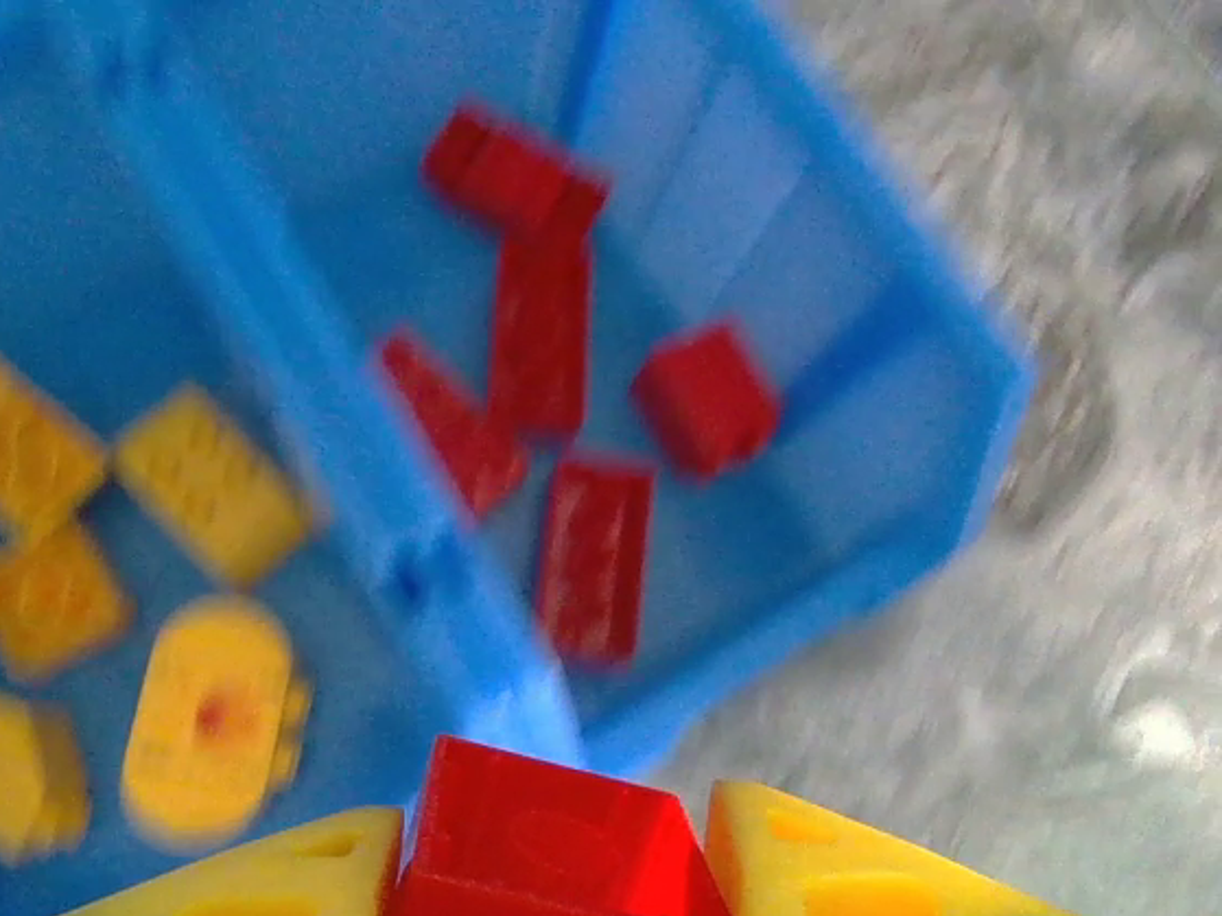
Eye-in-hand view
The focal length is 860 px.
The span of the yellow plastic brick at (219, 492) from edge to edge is 35 mm.
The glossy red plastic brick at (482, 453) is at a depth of 277 mm.
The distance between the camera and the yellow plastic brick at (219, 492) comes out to 262 mm.
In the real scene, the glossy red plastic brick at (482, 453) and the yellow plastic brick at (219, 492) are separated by 82 mm, point to point.
